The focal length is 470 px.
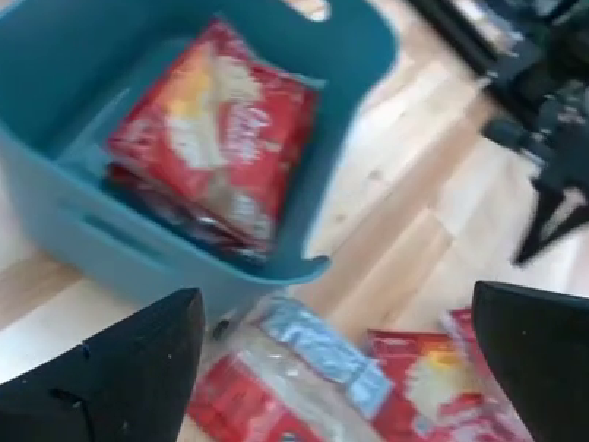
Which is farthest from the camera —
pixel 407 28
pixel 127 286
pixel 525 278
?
pixel 407 28

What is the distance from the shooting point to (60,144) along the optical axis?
0.322 meters

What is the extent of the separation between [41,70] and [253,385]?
0.224 metres

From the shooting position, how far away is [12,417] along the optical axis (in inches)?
1.83

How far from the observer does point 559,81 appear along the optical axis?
636 millimetres

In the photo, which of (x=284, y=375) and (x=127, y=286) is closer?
(x=127, y=286)

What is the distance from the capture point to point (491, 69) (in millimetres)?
694

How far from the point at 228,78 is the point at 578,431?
32.5 centimetres

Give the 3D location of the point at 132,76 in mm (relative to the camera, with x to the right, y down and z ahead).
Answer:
(-131, -116, 381)

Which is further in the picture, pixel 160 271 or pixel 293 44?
pixel 293 44

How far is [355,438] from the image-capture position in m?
0.315

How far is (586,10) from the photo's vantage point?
1.898 ft

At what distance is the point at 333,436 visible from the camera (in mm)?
309

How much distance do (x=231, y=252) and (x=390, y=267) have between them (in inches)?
6.74

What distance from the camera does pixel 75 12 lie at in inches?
10.50

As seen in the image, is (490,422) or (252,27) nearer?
(490,422)

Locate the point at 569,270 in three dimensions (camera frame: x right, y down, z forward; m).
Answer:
(0.336, 0.060, 0.576)

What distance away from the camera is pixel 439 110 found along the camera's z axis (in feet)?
1.989

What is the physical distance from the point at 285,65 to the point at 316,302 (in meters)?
0.212

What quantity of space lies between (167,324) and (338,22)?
362 mm

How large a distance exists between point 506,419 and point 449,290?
0.412 feet

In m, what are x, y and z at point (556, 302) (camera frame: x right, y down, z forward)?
(0.047, 0.014, 0.084)

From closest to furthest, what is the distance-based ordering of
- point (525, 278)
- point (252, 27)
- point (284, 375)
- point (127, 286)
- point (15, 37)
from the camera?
point (15, 37) → point (127, 286) → point (284, 375) → point (252, 27) → point (525, 278)
